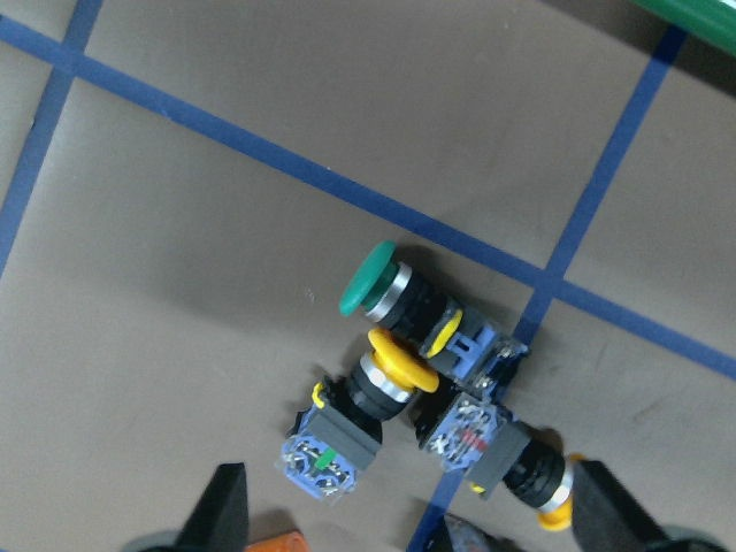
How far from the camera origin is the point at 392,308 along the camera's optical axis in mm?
223

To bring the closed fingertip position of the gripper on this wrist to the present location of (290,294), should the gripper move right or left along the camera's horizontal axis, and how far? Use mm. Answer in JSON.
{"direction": "left", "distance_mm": 51}

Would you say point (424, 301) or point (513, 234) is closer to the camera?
point (424, 301)

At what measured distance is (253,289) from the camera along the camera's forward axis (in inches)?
9.87

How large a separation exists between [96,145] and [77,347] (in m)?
0.095

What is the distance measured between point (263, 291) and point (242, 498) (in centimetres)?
12.4

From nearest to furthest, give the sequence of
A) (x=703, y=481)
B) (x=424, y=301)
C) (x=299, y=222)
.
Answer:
(x=424, y=301) → (x=299, y=222) → (x=703, y=481)

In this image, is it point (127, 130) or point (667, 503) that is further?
point (667, 503)

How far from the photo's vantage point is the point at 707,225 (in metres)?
0.252

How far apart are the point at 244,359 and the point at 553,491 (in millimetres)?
154

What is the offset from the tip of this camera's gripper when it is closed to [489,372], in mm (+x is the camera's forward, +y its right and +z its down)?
(67, 38, -17)

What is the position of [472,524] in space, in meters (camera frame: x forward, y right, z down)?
(0.272, 0.051, 0.128)

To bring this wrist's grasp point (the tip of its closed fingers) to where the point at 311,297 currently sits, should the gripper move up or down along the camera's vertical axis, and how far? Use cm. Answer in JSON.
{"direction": "up", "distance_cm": 4.8}

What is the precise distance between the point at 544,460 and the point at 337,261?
0.131 m

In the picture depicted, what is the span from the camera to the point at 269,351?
255 mm

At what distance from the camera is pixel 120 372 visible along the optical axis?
0.254 m

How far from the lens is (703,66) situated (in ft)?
0.786

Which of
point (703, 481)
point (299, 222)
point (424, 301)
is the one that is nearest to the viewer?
point (424, 301)

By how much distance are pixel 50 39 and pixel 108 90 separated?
3.2 cm

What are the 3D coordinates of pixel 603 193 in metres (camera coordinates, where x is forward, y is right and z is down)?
(0.248, 0.108, -0.038)

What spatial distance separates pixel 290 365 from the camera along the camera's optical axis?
10.10 inches

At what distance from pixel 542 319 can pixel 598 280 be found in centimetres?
3.3

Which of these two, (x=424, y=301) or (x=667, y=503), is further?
(x=667, y=503)

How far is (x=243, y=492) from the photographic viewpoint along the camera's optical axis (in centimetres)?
13.9

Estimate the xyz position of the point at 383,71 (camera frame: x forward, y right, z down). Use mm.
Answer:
(238, 5, -91)

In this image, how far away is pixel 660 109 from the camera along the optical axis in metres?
0.243

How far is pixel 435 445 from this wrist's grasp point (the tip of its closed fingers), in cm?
8.0
